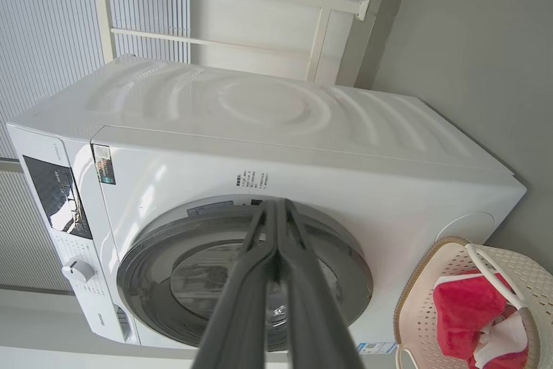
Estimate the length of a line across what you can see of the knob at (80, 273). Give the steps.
Actual size ≈ 4.9 cm
Endpoints: (66, 263), (88, 279)
Apparent size = sqrt((88 - 66)^2 + (279 - 263)^2) = 27 px
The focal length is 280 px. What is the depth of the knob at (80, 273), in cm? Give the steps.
Depth = focal length * actual size / apparent size = 280 * 4.9 / 27 = 50.8 cm
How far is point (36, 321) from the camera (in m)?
1.818
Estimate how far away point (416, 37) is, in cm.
82.7
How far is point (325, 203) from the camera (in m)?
0.432
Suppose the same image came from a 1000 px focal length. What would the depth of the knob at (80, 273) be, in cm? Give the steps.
Depth = focal length * actual size / apparent size = 1000 * 4.9 / 27 = 181.5 cm
